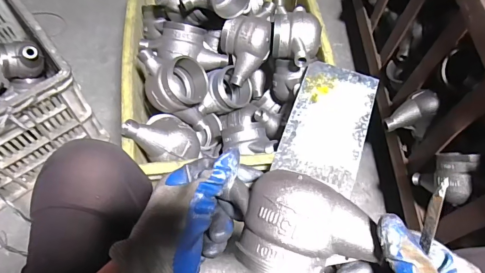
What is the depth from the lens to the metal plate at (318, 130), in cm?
56.8
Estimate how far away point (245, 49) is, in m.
0.624
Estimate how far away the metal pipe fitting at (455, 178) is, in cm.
59.4
